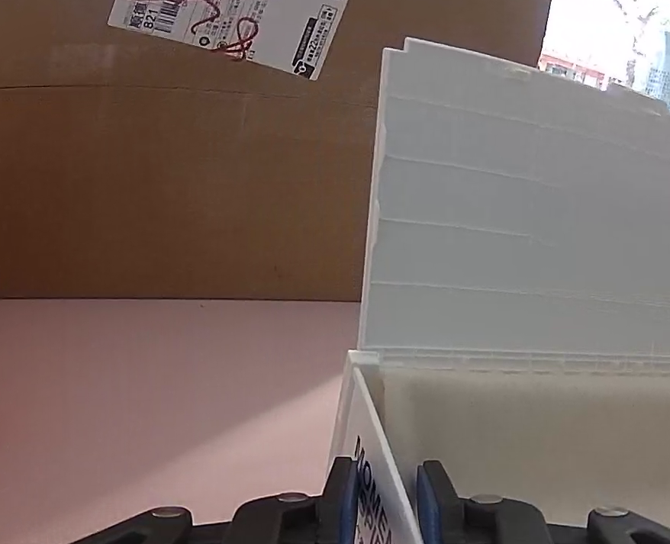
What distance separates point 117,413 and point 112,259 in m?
0.12

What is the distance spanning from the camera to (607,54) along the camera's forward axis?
11.913 feet

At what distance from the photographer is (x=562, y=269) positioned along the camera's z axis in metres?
0.18

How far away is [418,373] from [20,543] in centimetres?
17.1

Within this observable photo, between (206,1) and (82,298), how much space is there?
208 mm

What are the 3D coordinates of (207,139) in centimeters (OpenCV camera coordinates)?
(-7.8, -8.2, 33.7)

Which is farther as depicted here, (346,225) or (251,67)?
(346,225)

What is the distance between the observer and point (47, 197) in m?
0.33

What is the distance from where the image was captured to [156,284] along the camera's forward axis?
375 mm

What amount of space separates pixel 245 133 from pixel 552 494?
0.864 ft

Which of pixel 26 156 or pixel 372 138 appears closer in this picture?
pixel 26 156

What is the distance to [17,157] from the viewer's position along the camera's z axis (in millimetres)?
309

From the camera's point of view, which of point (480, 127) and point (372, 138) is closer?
point (480, 127)

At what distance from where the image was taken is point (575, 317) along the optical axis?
18.4 cm

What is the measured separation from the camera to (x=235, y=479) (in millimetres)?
243

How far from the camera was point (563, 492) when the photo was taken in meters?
0.19

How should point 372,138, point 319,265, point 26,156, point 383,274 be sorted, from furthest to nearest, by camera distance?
point 319,265, point 372,138, point 26,156, point 383,274

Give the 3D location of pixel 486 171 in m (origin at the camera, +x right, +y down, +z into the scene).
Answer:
(0.047, -0.032, 0.174)

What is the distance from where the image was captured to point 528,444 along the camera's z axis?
18.2 centimetres

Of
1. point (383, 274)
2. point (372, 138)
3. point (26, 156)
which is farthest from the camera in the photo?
point (372, 138)

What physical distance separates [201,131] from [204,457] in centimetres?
19.0

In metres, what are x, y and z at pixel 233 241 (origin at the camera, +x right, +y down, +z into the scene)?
(-0.067, -0.021, 0.374)

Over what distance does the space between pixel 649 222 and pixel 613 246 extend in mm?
19
